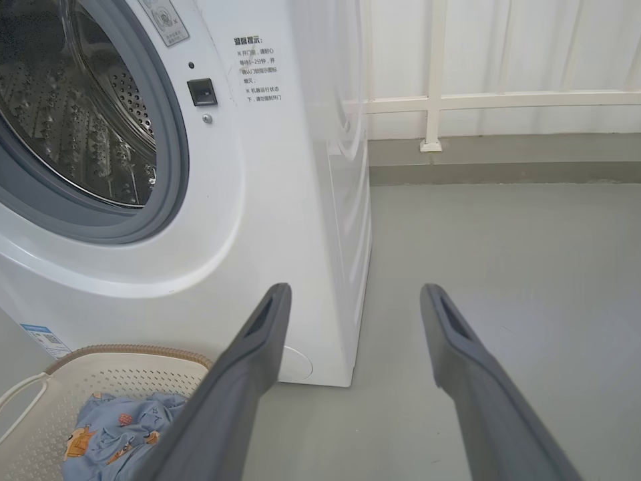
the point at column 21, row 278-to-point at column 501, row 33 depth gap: 0.371 m
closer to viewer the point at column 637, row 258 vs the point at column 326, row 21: the point at column 326, row 21
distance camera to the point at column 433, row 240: 0.793 m
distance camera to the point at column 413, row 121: 1.047 m
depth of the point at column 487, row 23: 0.846 m
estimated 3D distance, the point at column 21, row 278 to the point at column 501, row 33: 1.168 m
